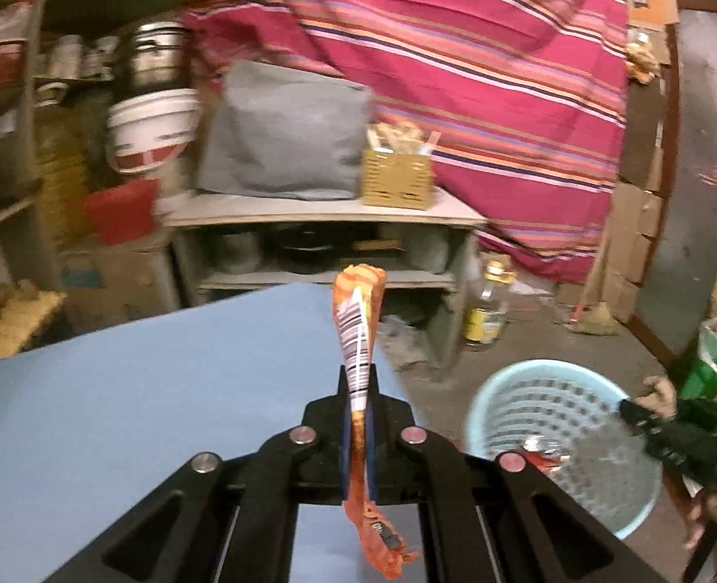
Need depth of the spot at [198, 280] from the camera.
A: 38.4cm B: 79.1cm
=> B: 79.1cm
i need the depth for the spot at [290, 127]
A: 68.0cm B: 311.8cm C: 145.6cm
=> A: 68.0cm
Is the spot at [98, 430] at a shallower depth than the spot at [171, 328]?
A: No B: Yes
=> B: Yes
From where the camera stands, is the spot at [410, 471] or the spot at [150, 185] closer?
A: the spot at [150, 185] B: the spot at [410, 471]
=> B: the spot at [410, 471]
In this picture, how far from the camera is the spot at [584, 205]?
A: 185.6cm B: 115.0cm C: 299.6cm D: 483.5cm
=> B: 115.0cm
In the actual world, the spot at [410, 471] is how far from the spot at [584, 205]?
A: 154.9cm B: 249.5cm
=> A: 154.9cm
Distance from the spot at [198, 280] to the spot at [171, 328]?
A: 66.9cm B: 43.2cm C: 103.4cm
=> B: 43.2cm
